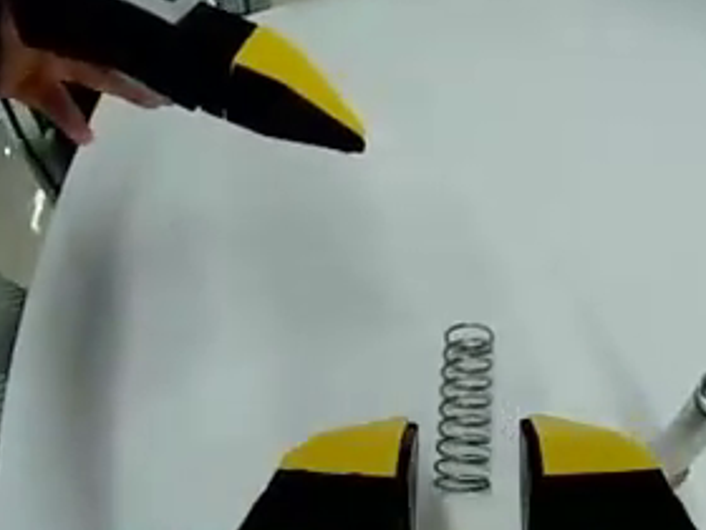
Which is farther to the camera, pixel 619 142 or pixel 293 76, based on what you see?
pixel 619 142

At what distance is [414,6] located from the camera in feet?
1.118

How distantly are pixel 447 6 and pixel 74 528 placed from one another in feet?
1.195

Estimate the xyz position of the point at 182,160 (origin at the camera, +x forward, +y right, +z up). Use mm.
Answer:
(278, -94, 54)

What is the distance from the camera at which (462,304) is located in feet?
0.597

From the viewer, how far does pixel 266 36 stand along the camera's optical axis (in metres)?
0.152

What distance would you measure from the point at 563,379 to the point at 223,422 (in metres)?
0.112

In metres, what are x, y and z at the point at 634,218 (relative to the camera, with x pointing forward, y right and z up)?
(0.185, 0.107, 0.016)

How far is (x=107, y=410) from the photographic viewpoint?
0.187 m

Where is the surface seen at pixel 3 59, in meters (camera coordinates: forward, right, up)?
(0.162, -0.139, 0.070)

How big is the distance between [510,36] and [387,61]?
0.077 metres

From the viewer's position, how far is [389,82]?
28.2 cm

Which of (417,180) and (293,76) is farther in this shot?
(417,180)

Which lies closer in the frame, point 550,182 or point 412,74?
point 550,182

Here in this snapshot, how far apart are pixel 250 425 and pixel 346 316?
52 mm

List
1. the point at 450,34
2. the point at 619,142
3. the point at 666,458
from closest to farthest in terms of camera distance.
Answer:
1. the point at 666,458
2. the point at 619,142
3. the point at 450,34

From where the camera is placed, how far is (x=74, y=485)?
0.168m

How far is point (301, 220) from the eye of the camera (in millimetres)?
227

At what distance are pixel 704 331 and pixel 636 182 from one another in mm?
75

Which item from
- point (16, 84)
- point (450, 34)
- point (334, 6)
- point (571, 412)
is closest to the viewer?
point (571, 412)

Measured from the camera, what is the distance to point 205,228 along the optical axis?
238mm

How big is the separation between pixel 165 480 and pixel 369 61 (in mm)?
248

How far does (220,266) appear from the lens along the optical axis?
8.67 inches
